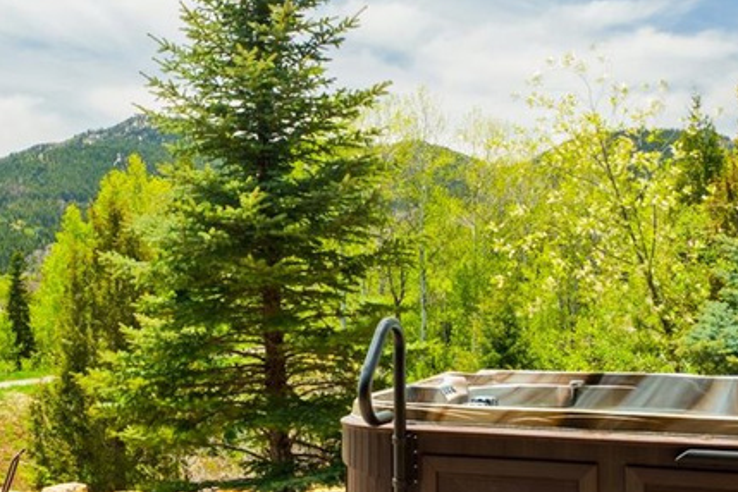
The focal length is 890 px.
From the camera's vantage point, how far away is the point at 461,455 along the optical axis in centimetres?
338

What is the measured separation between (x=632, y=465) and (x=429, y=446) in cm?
73

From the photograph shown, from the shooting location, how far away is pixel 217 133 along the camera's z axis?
8.14 meters

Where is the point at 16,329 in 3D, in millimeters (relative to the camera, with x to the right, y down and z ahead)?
(-16213, 3823, 39316)

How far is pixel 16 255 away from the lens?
38.1m

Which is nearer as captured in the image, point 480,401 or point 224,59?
point 480,401

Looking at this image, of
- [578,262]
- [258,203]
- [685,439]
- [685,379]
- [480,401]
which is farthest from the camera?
[578,262]

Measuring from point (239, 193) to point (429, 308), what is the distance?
14533 millimetres

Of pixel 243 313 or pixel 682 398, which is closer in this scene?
pixel 682 398

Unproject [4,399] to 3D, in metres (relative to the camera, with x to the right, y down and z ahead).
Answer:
(-10.93, 4.60, 25.52)

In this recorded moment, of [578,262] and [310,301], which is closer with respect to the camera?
[310,301]

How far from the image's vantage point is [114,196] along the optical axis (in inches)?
636

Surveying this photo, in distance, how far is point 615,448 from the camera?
318 centimetres

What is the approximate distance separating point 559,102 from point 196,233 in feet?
28.1

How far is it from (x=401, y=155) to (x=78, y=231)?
289 inches

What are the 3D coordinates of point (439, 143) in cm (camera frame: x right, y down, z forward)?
(159, -237, 2108)

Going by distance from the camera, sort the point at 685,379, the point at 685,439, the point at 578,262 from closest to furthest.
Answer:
the point at 685,439 < the point at 685,379 < the point at 578,262

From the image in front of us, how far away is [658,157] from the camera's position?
14079 mm

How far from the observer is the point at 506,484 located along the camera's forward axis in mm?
3319

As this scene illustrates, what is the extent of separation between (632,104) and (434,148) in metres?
7.03

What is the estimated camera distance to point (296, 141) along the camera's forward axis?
8257 millimetres

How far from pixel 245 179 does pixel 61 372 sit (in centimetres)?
864

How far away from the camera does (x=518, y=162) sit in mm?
20023
